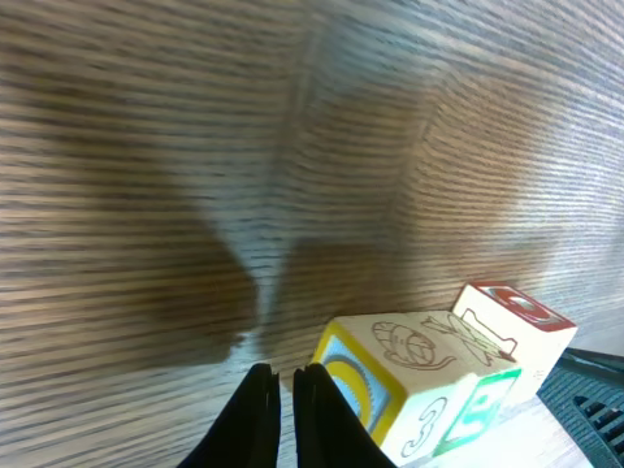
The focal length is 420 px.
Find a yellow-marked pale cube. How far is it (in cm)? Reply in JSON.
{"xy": [424, 388], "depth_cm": 9.9}
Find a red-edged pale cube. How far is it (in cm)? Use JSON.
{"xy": [531, 332], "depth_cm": 13.0}
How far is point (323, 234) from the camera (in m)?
0.098
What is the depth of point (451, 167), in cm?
11.3
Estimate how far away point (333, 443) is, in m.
0.060
